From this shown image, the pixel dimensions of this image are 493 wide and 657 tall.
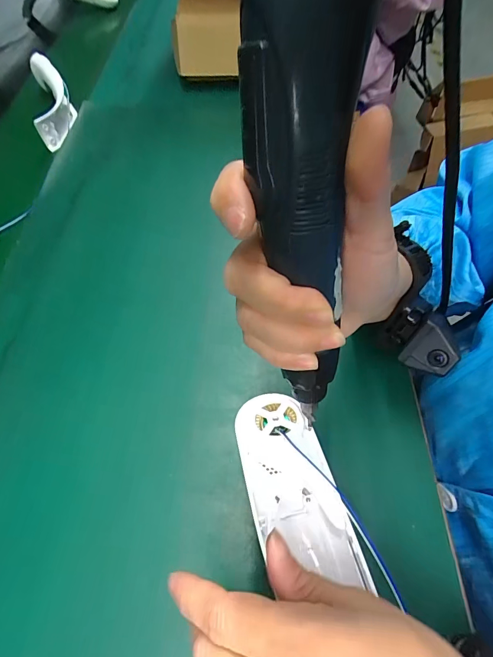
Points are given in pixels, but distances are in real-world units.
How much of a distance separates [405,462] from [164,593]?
18.7 cm

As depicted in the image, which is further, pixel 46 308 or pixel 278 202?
pixel 46 308

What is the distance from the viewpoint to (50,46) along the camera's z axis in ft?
2.422

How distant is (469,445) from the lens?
0.738 ft

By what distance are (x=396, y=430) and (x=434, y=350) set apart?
7.8 cm

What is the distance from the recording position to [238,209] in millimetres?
125

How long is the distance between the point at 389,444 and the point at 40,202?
1.511ft

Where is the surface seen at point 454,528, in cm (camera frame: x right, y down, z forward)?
(14.7, 14.2, 25.0)

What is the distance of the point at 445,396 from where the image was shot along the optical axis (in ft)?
0.806

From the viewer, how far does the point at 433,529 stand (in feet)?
0.758

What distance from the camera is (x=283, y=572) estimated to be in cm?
16.1

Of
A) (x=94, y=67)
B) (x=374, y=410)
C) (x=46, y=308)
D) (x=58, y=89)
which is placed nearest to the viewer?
(x=374, y=410)

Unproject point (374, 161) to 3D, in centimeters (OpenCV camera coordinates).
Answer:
(4.2, -5.4, 11.5)

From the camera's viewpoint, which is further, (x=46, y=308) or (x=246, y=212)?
(x=46, y=308)

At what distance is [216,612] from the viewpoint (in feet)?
0.474

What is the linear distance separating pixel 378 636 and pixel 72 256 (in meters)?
0.450

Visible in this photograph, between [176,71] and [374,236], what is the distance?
0.504 meters

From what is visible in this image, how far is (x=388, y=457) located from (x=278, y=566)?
0.131 metres

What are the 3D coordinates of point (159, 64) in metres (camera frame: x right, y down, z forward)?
(-0.123, -0.373, 0.500)

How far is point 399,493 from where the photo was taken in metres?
0.246

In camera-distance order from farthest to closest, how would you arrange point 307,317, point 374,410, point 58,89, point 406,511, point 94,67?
point 94,67 > point 58,89 > point 374,410 > point 406,511 > point 307,317

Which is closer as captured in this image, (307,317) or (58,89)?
(307,317)

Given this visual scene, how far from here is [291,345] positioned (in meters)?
0.156
